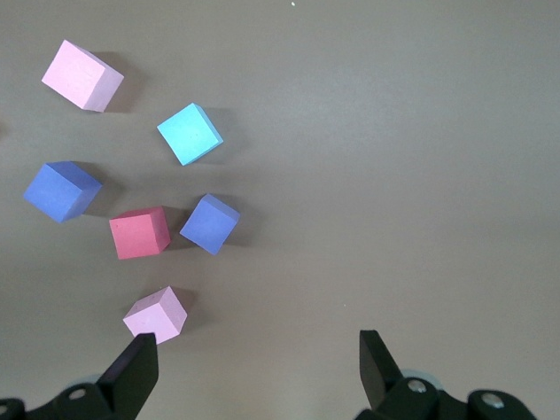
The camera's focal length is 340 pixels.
(1) what is the distance from camera to the spot at [44, 266] minus the distance to the spot at [48, 191]
[A] 0.29 meters
[B] 0.13 meters
[C] 0.19 meters
[D] 0.08 meters
Solution: D
